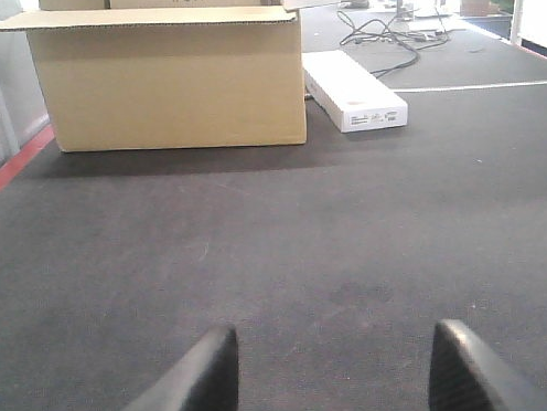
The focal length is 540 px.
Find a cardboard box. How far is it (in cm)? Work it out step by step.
Pixel: (132, 77)
Opposite edges: (40, 81), (302, 76)
Apparent size = sqrt((302 - 40)^2 + (81 - 76)^2) = 262 px
Physical size ≈ 44.3 cm
Distance = focal length * physical size / apparent size = 540 * 44.3 / 262 = 91.3 cm
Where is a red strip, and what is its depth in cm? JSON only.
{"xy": [20, 160], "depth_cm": 98.7}
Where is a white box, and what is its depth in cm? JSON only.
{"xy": [357, 102], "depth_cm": 109.9}
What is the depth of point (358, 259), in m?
0.665
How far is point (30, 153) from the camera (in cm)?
102.3
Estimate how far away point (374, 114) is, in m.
1.074
